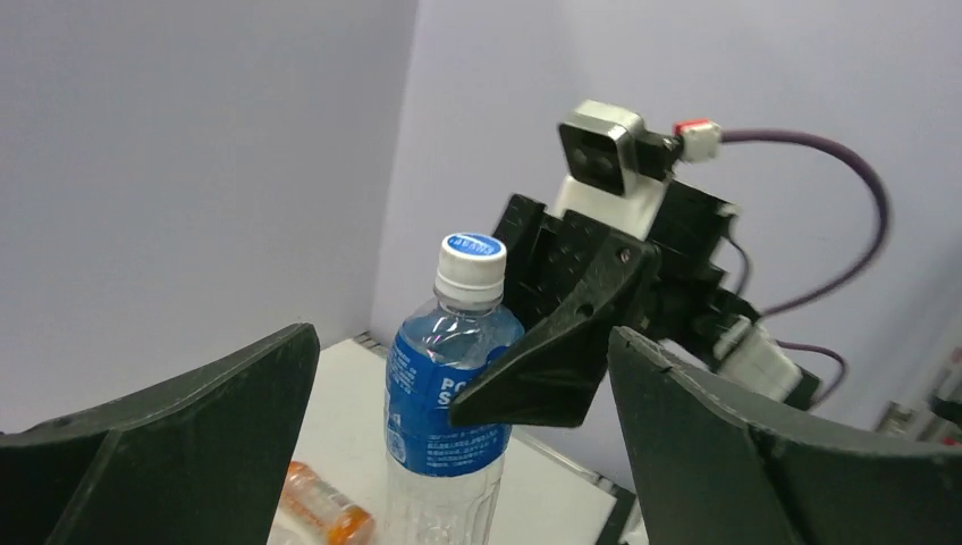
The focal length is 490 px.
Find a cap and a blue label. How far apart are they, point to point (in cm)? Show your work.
Cap: at (469, 281), depth ≈ 20.9 cm
Blue label: at (475, 244), depth ≈ 21.7 cm
Difference in the image plane ≈ 1.6 cm
Depth difference = 21.7 − 20.9 = 0.8 cm
Distance = √(difference in the image plane² + depth difference²) = √(1.6² + 0.8²) = 1.8 cm
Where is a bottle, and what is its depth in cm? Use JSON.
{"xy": [446, 460], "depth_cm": 22.9}
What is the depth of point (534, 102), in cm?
91.0
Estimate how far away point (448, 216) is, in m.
1.067
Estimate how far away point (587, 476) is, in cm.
97.6
